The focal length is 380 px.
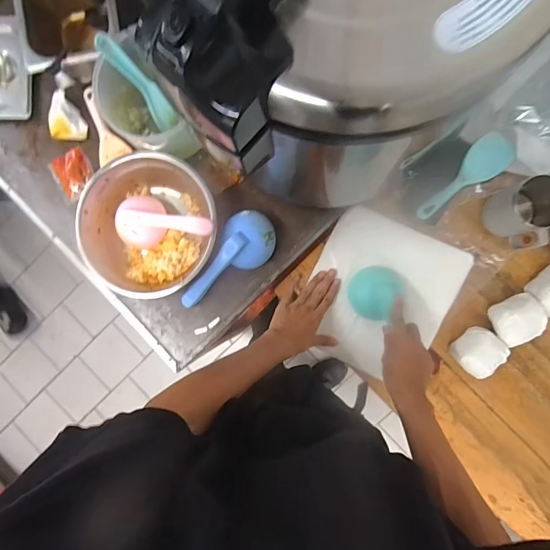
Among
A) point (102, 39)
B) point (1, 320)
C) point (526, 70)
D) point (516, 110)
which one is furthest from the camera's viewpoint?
point (1, 320)

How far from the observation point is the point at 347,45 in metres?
0.781

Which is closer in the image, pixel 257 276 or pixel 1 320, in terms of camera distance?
pixel 257 276

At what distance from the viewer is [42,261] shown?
1.406 metres

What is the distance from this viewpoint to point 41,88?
0.710 metres

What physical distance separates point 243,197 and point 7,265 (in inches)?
49.33

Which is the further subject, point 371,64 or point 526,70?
point 371,64

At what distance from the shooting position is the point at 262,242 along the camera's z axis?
630 millimetres

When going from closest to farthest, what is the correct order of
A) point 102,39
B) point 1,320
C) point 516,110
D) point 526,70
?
point 102,39
point 526,70
point 516,110
point 1,320

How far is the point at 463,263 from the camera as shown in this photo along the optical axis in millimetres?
693

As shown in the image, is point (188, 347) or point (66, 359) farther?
point (66, 359)

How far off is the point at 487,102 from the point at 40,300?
1.500 meters

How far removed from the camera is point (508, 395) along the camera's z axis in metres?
0.694

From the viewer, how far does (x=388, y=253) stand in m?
0.706

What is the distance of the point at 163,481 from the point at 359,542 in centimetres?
15.7

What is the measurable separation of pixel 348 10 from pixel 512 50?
0.507 metres

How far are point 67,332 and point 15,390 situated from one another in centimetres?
31.0

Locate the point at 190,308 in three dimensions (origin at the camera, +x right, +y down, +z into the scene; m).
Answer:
(-0.156, 0.064, 0.671)

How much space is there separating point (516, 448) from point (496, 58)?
2.176 ft

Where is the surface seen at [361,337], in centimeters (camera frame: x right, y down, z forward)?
(15.9, 12.0, 70.7)

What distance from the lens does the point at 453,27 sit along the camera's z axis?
312 millimetres

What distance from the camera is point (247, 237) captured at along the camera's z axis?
0.616 meters

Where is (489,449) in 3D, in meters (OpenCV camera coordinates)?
(0.395, 0.326, 0.695)
